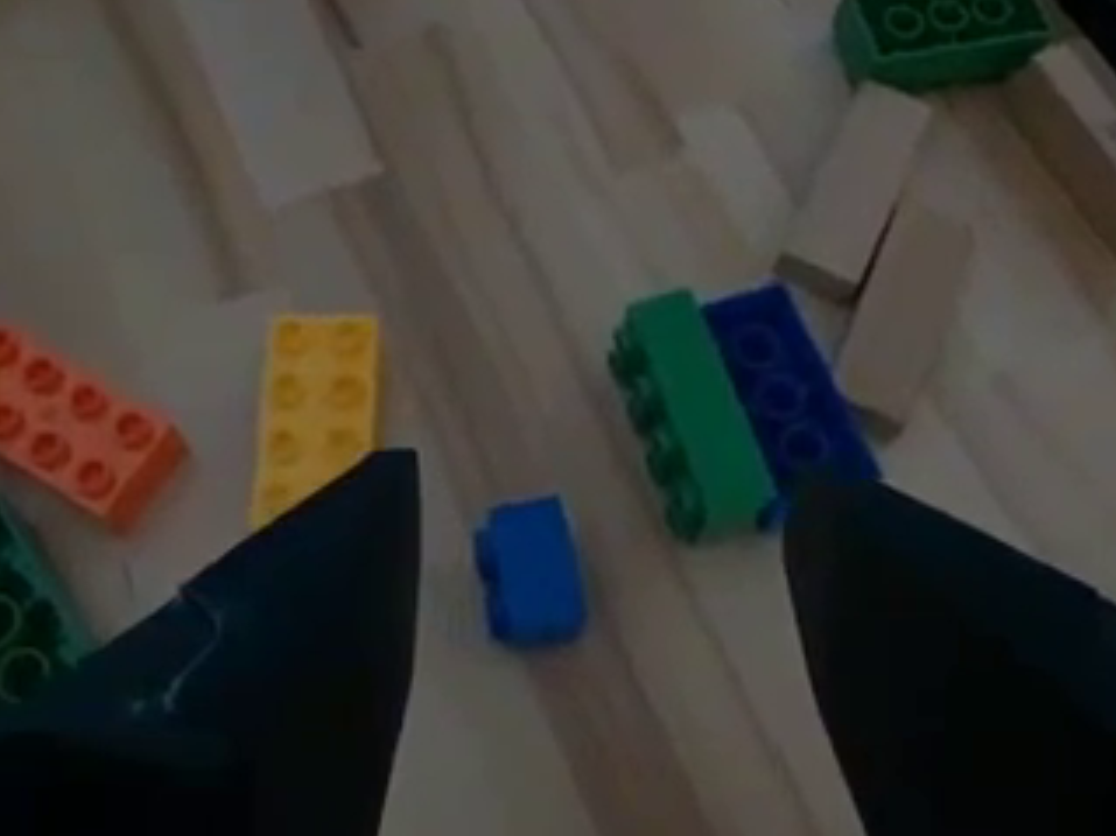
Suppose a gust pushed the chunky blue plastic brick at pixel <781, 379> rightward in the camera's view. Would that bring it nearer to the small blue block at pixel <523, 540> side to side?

no

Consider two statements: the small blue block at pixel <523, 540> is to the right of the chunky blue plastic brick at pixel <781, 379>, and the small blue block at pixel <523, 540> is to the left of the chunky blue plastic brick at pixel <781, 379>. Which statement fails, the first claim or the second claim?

the first claim

